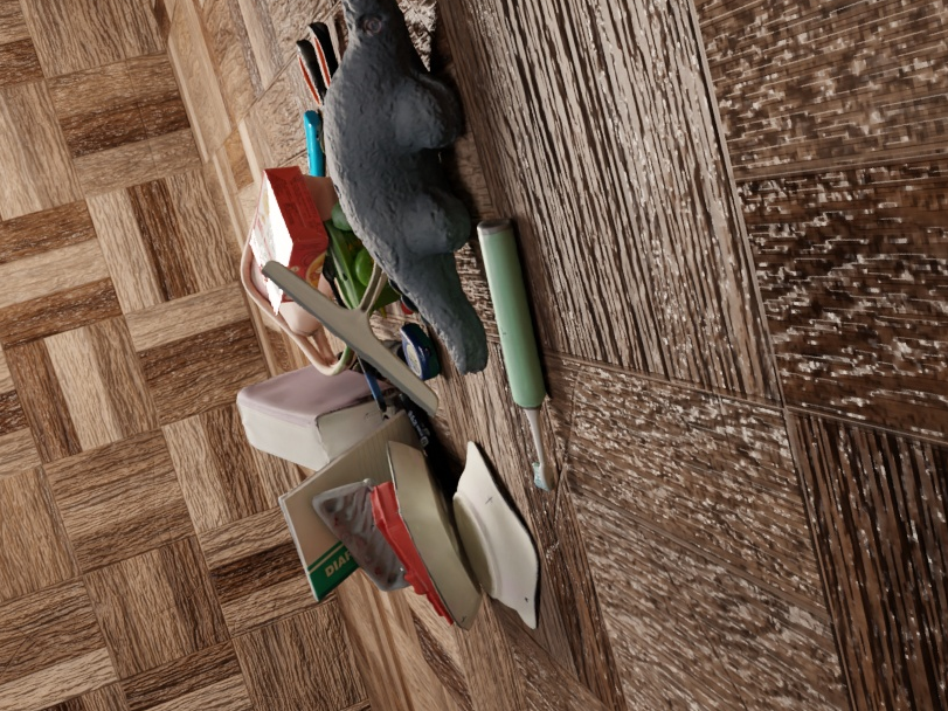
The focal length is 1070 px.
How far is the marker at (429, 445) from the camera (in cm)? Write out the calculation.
Edge pixels: (400, 394), (449, 498)
Actual size parallel to the image plane ≈ 13.3 cm
Apparent size = √((449 − 400)² + (498 − 394)²) = 115 px
Distance = focal length × actual size ÷ apparent size = 1070 × 13.3 ÷ 115 = 123.7 cm
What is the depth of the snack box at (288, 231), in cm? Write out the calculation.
Edge pixels: (266, 169), (286, 300)
Actual size parallel to the image plane ≈ 14.8 cm
Apparent size = √((286 − 266)² + (300 − 169)²) = 133 px
Distance = focal length × actual size ÷ apparent size = 1070 × 14.8 ÷ 133 = 119.1 cm
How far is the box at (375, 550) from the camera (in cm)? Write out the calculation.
Edge pixels: (383, 482), (446, 621)
Actual size parallel to the image plane ≈ 17.2 cm
Apparent size = √((446 − 383)² + (621 − 482)²) = 153 px
Distance = focal length × actual size ÷ apparent size = 1070 × 17.2 ÷ 153 = 120.3 cm
